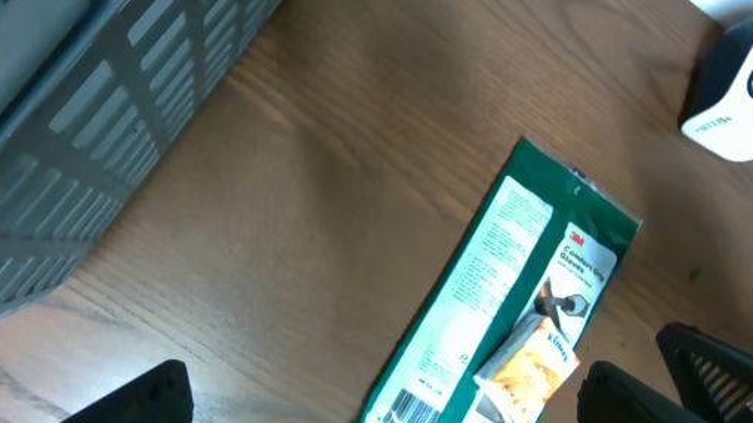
<question>To come at the package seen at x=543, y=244 from its side facing away from the gripper, should you approach it from its left or right, in the camera's view?</question>
<answer>right</answer>
<question>Could the gripper sweep through the whole left half of the photo and hit the package?</question>
<answer>no</answer>
